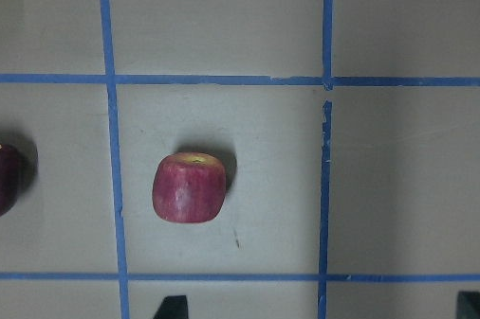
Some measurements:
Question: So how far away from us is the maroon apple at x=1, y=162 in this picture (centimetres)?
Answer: ~46.6 cm

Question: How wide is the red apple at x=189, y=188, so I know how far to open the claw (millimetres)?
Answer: ~73 mm

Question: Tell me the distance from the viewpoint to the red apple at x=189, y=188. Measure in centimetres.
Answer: ~44.3 cm

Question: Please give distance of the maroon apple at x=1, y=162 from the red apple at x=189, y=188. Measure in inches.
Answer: ~8.1 in

